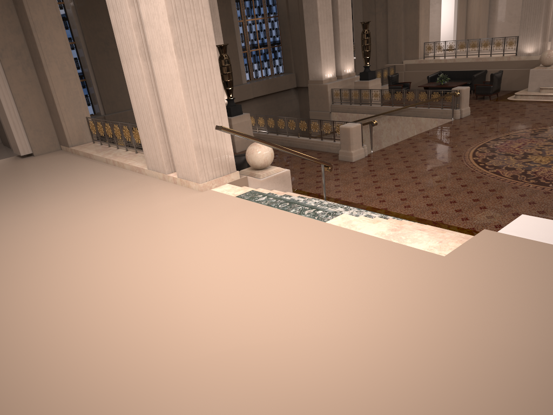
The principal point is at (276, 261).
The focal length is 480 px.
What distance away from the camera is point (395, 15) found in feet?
62.8

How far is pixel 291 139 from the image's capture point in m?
13.2

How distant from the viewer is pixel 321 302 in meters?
4.10

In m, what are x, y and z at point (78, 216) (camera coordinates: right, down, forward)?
(-2.92, -0.66, 7.00)

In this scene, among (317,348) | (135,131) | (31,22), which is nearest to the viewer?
(317,348)

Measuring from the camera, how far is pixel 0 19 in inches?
408

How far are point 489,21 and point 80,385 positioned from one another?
80.9 ft

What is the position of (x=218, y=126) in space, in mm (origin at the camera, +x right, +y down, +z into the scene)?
(-793, -1865, 6557)

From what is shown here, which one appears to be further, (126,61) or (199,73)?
(126,61)

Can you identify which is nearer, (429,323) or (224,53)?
(429,323)

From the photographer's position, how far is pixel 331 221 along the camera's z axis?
568 cm

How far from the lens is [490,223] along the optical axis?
7.32 metres

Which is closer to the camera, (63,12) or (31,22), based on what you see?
(31,22)

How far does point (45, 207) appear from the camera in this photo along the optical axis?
7614mm

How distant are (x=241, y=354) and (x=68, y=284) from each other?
244 centimetres

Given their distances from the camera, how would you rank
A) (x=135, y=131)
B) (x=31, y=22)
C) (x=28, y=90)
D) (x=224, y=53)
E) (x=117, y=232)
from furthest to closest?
(x=224, y=53) > (x=28, y=90) > (x=31, y=22) > (x=135, y=131) > (x=117, y=232)

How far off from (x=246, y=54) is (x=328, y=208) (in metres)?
19.4

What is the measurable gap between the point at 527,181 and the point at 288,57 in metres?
18.5

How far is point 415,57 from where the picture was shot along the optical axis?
19.3m

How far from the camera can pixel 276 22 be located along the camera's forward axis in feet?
78.3

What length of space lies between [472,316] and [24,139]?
11.2 metres

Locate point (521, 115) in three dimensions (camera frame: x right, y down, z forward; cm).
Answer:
(685, -410, 1330)

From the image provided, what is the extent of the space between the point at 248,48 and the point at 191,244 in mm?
20332
